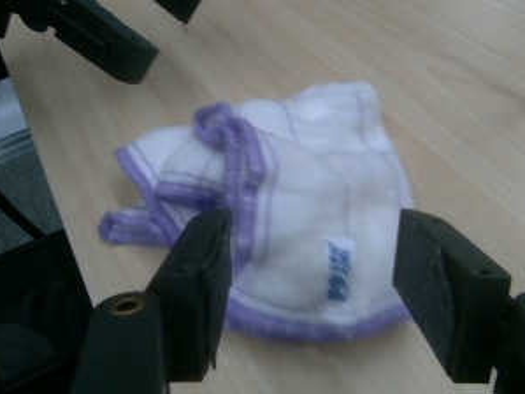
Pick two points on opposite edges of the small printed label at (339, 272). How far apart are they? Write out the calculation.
True size ~ 2.4 cm
Edges: (339, 238), (339, 299)
Size in pixels = 299 - 238 = 61 px
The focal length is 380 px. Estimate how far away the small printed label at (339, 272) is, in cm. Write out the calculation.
Depth = focal length * true size / size in pixels = 380 * 2.4 / 61 = 15.0 cm
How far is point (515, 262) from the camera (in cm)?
17.3
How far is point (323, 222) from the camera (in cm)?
15.4
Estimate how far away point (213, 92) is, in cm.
24.8
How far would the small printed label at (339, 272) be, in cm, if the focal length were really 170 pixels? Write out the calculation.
Depth = focal length * true size / size in pixels = 170 * 2.4 / 61 = 6.7 cm
